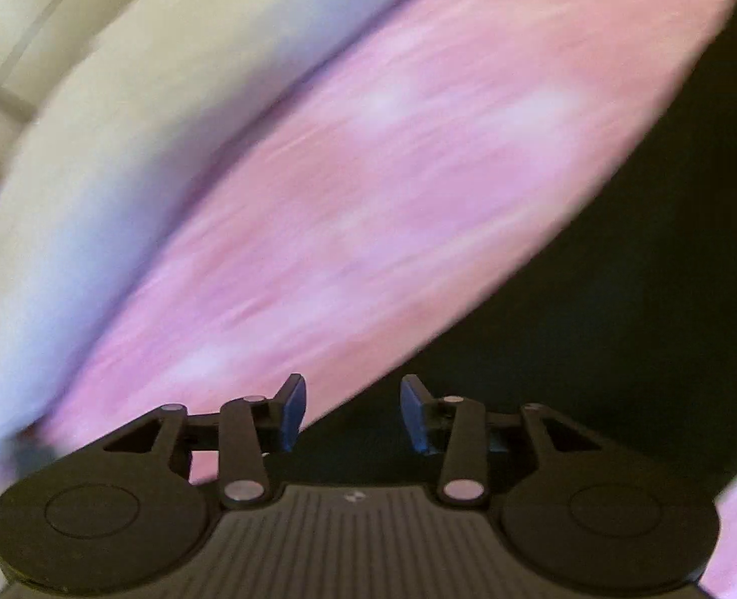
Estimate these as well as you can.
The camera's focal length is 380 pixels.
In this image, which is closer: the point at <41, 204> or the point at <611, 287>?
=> point at <611, 287>
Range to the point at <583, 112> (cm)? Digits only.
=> 22.9
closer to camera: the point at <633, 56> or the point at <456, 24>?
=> point at <633, 56>
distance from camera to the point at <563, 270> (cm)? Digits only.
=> 20.7
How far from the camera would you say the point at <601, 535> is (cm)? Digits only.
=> 4.4
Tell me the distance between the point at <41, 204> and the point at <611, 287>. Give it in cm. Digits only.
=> 50.2
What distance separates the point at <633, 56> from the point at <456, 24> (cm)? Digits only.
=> 17.6
